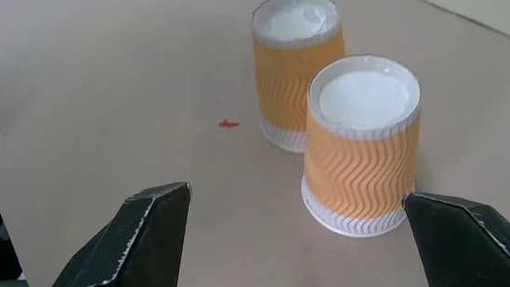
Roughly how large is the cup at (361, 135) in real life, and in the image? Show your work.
True size ≈ 10.7 cm
Edges: (354, 236), (368, 55)
Apparent size = √((368 − 354)² + (236 − 55)²) = 182 px
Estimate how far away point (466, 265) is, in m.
0.074
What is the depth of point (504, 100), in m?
0.271
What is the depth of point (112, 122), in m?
0.314
